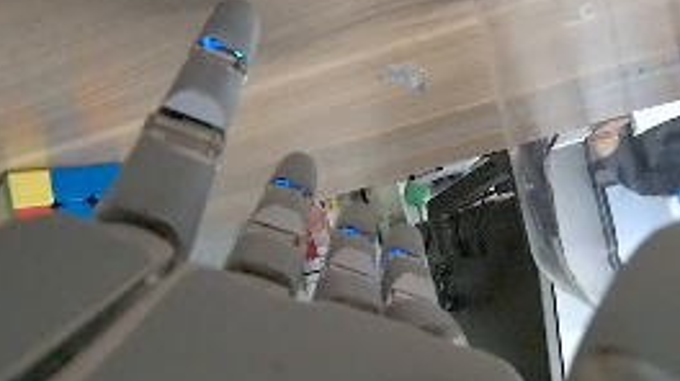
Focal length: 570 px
more distant: the surface at (x=441, y=140) or the surface at (x=127, y=45):
surface at (x=441, y=140)
camera-to-surface at (x=65, y=160) distance (cm):
34
camera proximity the surface at (x=269, y=73) vs the surface at (x=135, y=3):
surface at (x=135, y=3)
distance from camera to the surface at (x=88, y=145) (cm):
32
depth of the surface at (x=531, y=305) (cm):
98
